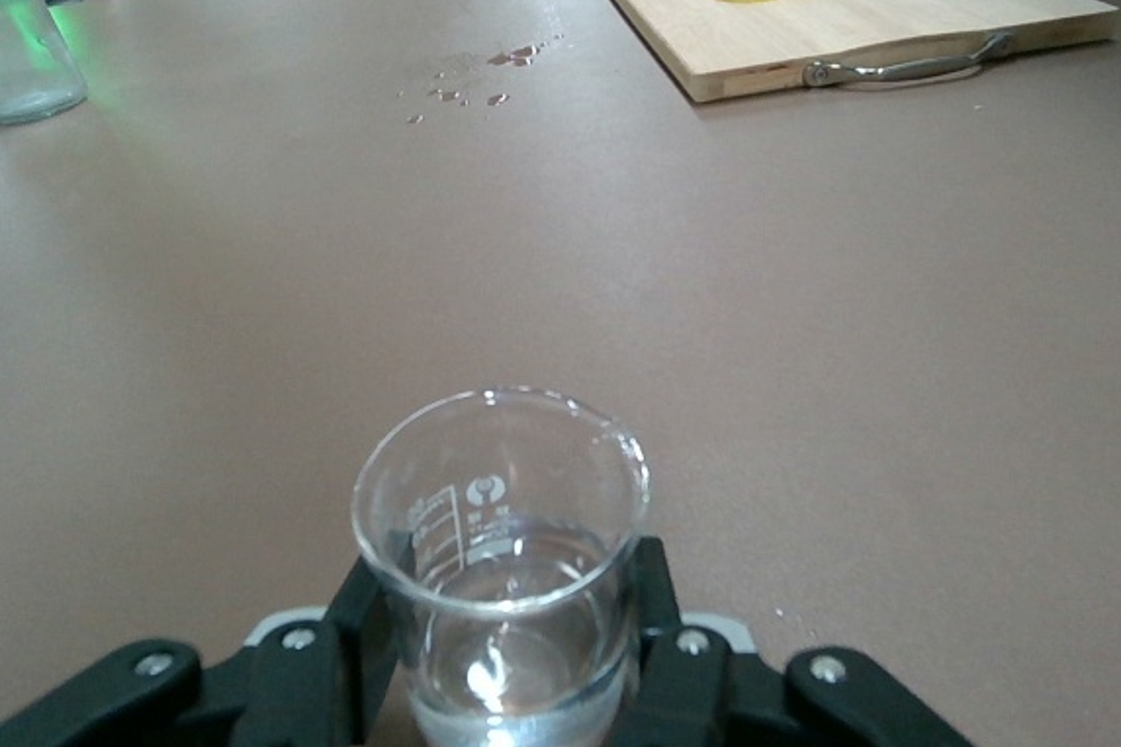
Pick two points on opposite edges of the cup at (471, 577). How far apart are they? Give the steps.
True size ~ 4.3 cm
Opposite edges: (378, 577), (627, 577)
Size in the image = 627 - 378 = 249 px
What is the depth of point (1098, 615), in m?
0.15
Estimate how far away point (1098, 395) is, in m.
0.20
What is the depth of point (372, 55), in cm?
56.5
